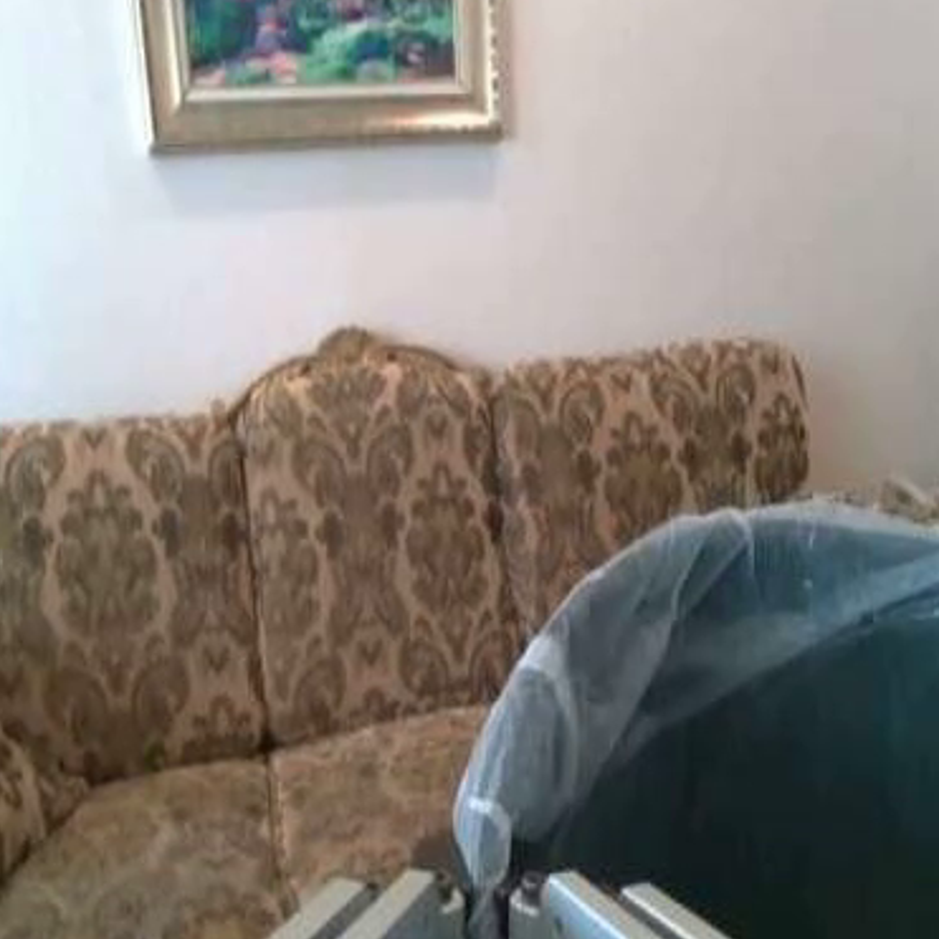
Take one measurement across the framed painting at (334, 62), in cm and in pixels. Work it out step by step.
Actual size ≈ 78.4 cm
Edge pixels: (145, 62), (497, 62)
Size in pixels = 497 - 145 = 352 px
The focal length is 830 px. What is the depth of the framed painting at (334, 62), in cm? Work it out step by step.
Depth = focal length × actual size / size in pixels = 830 × 78.4 / 352 = 184.9 cm
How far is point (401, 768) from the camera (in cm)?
140.4
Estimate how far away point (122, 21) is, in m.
1.739
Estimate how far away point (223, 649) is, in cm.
159.4
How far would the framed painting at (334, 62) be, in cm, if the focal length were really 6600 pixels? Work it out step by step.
Depth = focal length × actual size / size in pixels = 6600 × 78.4 / 352 = 1470.0 cm
